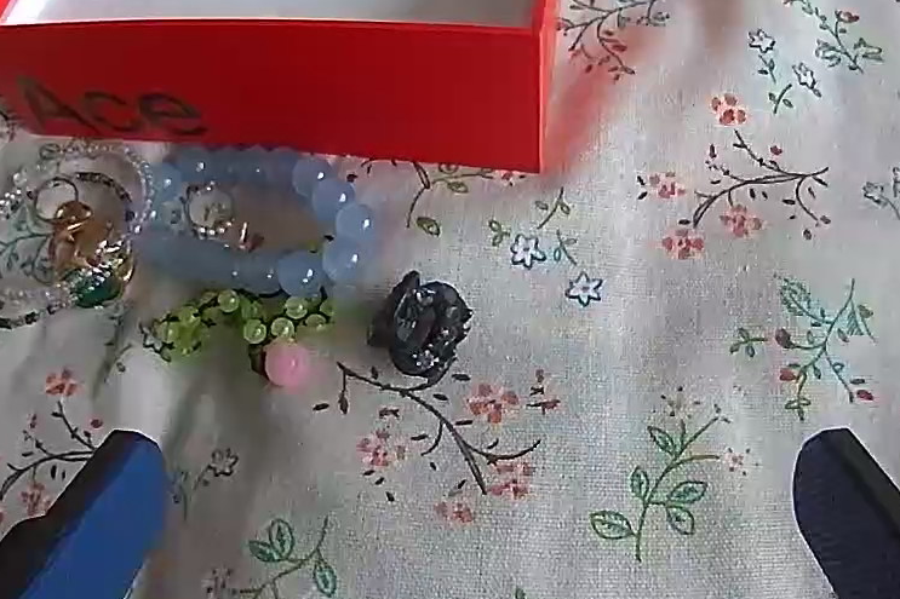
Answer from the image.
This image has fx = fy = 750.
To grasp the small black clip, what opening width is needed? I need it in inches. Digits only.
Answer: 0.8
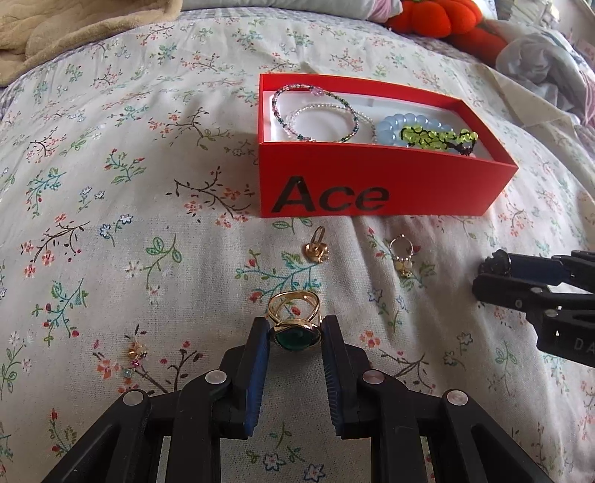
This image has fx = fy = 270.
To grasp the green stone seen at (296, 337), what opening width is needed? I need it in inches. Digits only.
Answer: 0.6
